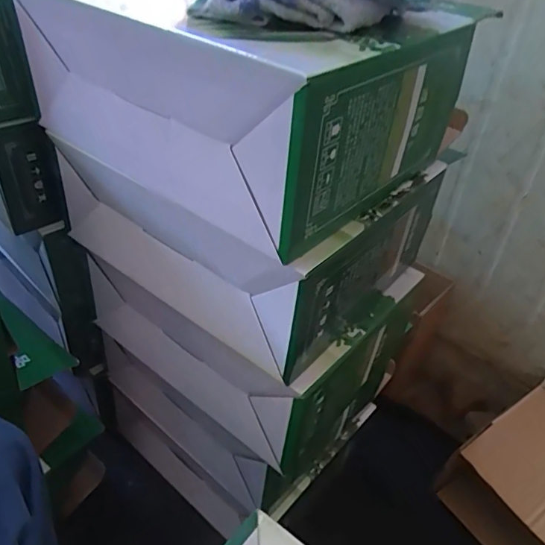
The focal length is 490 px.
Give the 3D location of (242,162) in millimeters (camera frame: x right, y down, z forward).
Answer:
(-23, -84, 373)

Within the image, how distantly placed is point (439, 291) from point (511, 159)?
9.39 inches

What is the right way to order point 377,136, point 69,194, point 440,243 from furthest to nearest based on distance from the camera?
1. point 440,243
2. point 69,194
3. point 377,136

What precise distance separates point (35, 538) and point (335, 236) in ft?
1.083

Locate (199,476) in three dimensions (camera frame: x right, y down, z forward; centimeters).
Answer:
(-10.9, 30.6, 73.4)

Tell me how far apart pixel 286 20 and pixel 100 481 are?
71.4 centimetres

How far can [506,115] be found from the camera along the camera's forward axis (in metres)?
0.738

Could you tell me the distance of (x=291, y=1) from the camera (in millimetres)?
350

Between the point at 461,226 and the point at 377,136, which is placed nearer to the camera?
the point at 377,136

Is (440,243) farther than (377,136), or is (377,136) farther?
(440,243)

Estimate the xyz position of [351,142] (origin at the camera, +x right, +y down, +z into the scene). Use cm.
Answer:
(5.8, -9.4, 35.6)

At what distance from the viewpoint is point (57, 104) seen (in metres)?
0.490

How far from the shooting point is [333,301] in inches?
17.38

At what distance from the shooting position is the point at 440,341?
1007mm

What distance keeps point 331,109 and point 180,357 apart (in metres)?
0.454

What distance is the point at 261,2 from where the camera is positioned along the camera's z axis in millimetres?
346

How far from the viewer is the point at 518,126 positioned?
734mm

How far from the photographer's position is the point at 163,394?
72.0cm

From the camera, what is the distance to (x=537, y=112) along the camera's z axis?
2.323 feet

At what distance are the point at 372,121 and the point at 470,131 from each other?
496 millimetres

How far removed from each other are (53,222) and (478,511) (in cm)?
75.4

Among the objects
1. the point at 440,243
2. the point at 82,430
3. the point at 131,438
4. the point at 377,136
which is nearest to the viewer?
the point at 377,136
